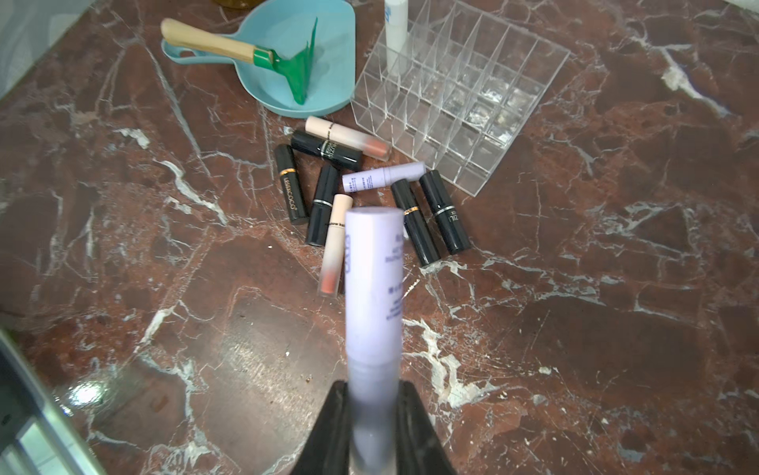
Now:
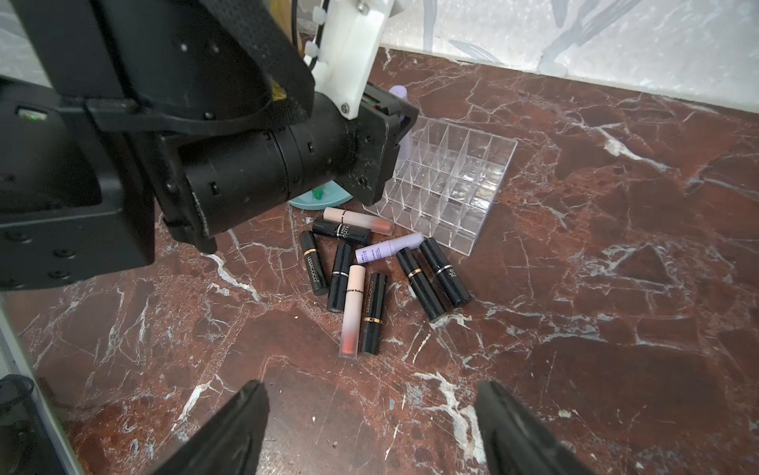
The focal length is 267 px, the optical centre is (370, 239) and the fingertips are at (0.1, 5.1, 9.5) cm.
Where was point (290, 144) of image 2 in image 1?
out of view
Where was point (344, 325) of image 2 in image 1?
[324, 262]
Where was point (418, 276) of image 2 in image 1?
[413, 214]
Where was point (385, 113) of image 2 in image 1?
out of view
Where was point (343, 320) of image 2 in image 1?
[323, 255]
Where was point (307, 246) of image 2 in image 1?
[284, 164]
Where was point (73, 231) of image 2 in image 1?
out of view
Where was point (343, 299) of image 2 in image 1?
[324, 232]
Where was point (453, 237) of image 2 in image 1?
[461, 172]
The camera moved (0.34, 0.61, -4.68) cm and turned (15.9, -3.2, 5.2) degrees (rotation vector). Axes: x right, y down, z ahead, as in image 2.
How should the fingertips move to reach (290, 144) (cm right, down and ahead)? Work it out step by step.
Match in image 1: out of view, so can't triangulate
Depth ≈ 14.8 cm
Right of the camera ≈ -4.4 cm
Down from the camera ≈ -4.9 cm
Offset = (right, down, depth) − fingertips = (-4.4, -4.9, 14.8) − (0.1, 5.1, 9.5) = (-4.5, -10.0, 5.3) cm
Between the fingers? no
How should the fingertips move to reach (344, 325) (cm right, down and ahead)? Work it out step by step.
Match in image 1: (324, 262)
Lens distortion: small, but non-square pixels can throw off triangulation
Depth ≈ 28.2 cm
Right of the camera ≈ -2.7 cm
Down from the camera ≈ 8.5 cm
Offset = (right, down, depth) − fingertips = (-2.7, 8.5, 28.2) − (0.1, 5.1, 9.5) = (-2.8, 3.4, 18.7) cm
Between the fingers? no
